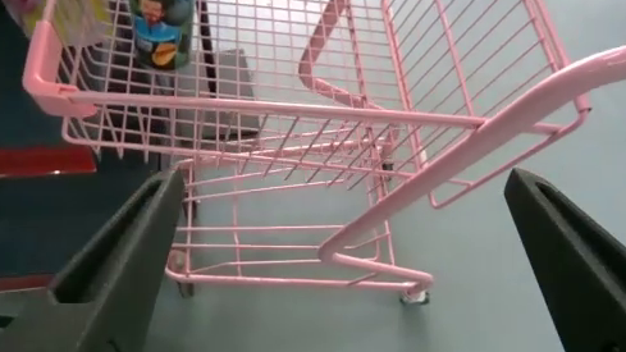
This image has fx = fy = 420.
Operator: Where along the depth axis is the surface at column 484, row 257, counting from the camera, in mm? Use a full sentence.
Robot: Along the camera's viewing axis, the surface at column 484, row 257 is 1126 millimetres out.
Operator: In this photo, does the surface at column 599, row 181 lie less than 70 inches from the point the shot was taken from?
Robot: Yes.
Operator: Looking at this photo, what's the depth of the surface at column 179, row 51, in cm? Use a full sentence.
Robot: The distance between the lens and the surface at column 179, row 51 is 48.8 centimetres.
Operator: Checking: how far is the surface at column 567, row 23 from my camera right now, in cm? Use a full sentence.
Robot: The depth of the surface at column 567, row 23 is 162.0 centimetres.
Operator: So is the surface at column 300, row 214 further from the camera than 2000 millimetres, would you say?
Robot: No.
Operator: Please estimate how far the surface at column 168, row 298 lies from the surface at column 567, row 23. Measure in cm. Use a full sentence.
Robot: The Euclidean distance from the surface at column 168, row 298 to the surface at column 567, row 23 measures 169.8 centimetres.
